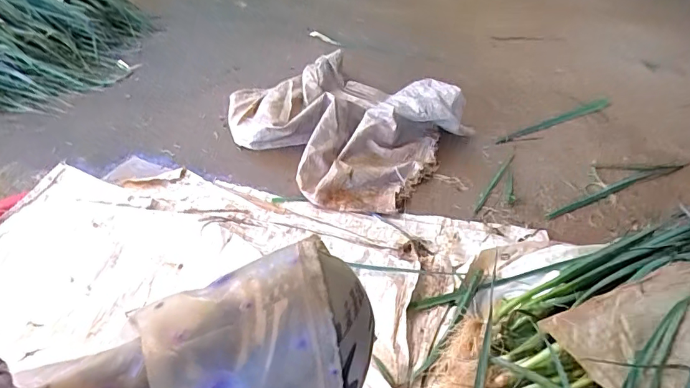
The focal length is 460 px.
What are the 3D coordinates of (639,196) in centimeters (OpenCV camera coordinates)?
(62.1, 0.5, 96.6)

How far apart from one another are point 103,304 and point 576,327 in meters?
0.755

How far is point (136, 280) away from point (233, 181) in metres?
0.311

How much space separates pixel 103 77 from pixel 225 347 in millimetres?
1404

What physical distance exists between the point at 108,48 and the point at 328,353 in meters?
1.561

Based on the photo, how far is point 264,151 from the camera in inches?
44.03

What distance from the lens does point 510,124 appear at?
1171 mm

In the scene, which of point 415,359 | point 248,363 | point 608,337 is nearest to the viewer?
point 248,363

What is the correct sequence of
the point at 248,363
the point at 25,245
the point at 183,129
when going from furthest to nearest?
1. the point at 183,129
2. the point at 25,245
3. the point at 248,363

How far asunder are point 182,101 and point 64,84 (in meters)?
0.394

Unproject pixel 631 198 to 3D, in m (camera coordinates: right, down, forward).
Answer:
(0.603, 0.009, 0.962)

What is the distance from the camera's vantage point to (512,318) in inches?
26.10

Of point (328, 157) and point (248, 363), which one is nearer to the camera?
point (248, 363)

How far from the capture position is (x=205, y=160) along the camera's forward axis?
43.60 inches

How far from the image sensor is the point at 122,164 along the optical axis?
3.624 feet

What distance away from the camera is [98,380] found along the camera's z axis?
31.2cm

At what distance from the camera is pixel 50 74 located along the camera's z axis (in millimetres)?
1376

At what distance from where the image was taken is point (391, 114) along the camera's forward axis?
39.48 inches

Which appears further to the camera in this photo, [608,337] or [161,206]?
[161,206]

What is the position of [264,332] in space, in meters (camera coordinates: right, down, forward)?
(-0.053, 0.091, 0.300)

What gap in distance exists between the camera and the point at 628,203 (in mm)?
962

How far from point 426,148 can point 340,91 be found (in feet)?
1.022

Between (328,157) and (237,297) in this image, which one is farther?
(328,157)
